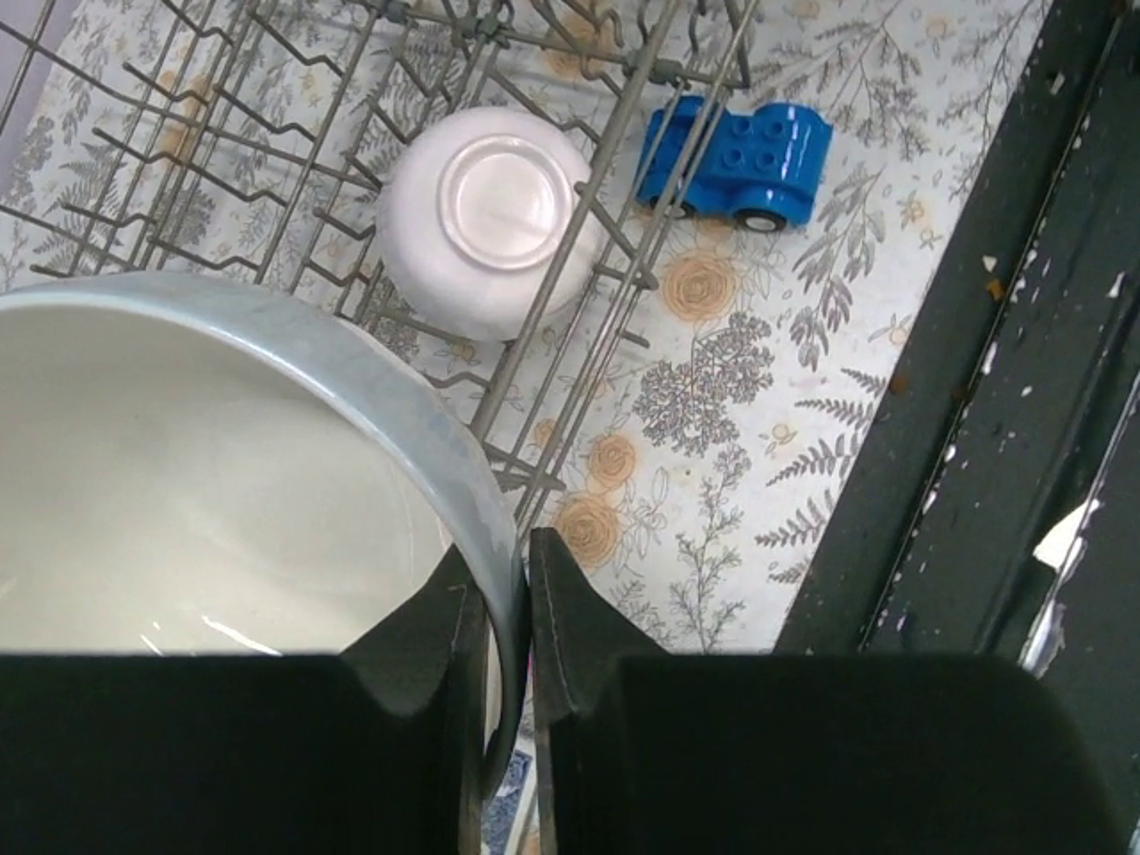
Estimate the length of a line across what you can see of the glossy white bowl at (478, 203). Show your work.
Real size ≈ 10.2 cm
Opposite edges: (423, 317), (523, 112)
Apparent size = √((523 - 423)² + (317 - 112)²) = 228 px
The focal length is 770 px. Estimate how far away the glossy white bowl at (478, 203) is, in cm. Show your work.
Depth = focal length · real size / apparent size = 770 · 10.2 / 228 = 34.4 cm
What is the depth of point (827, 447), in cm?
38.2
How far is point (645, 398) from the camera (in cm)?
41.9
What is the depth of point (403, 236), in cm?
34.2
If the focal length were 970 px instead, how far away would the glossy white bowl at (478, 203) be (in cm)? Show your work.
Depth = focal length · real size / apparent size = 970 · 10.2 / 228 = 43.4 cm
